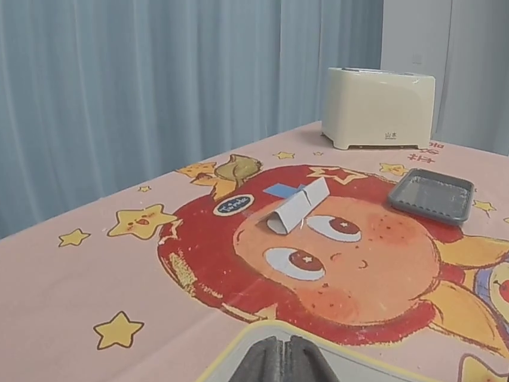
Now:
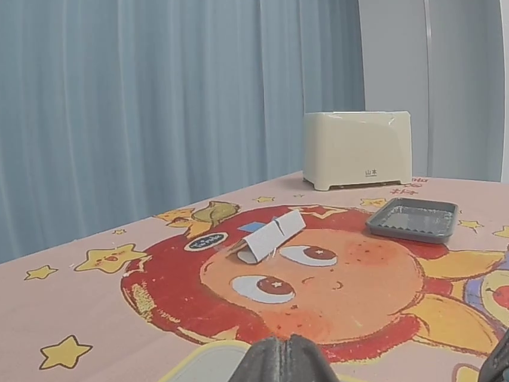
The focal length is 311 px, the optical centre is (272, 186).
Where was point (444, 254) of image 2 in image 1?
[458, 238]
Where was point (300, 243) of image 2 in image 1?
[325, 212]
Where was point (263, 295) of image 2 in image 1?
[295, 270]
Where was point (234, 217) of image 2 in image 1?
[257, 176]
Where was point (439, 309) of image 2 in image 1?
[453, 298]
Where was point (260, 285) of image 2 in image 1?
[291, 259]
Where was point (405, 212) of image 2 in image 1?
[423, 185]
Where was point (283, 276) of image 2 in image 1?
[312, 250]
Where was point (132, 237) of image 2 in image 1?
[159, 195]
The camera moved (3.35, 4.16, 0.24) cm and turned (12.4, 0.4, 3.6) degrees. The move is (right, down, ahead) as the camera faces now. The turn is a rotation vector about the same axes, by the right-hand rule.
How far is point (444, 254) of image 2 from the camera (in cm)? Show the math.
In image 1: (458, 238)
Lens distortion: too large to triangulate
Estimated depth: about 30.3 cm
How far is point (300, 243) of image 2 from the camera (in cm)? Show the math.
In image 1: (325, 212)
Lens distortion: small
Without the rotation = (325, 212) rotated by (-12.4, -0.4, -3.6) degrees = (329, 278)
Disparity in y = 278 - 243 = 35 px
Pixels from centre = 278 - 186 = 92 px
Depth = (focal length * move down - pixels from centre * move ahead) / disparity = (311 * 4.16 - 92 * 0.24) / 35 = (1293.76 - 22.08) / 35 = 1271.68 / 35 = 36.3 cm
